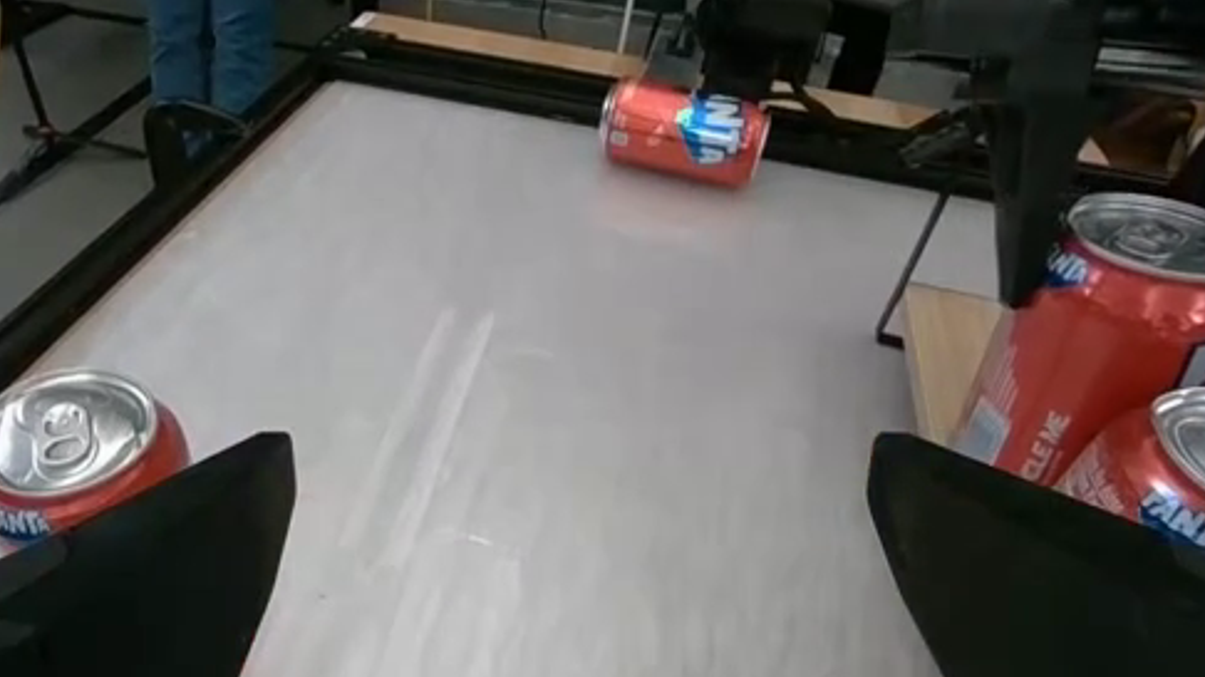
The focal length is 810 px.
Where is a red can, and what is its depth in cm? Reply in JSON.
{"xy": [683, 132], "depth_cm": 59.6}
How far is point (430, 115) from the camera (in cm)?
68.3
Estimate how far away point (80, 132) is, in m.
2.19
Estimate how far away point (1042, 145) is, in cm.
24.7
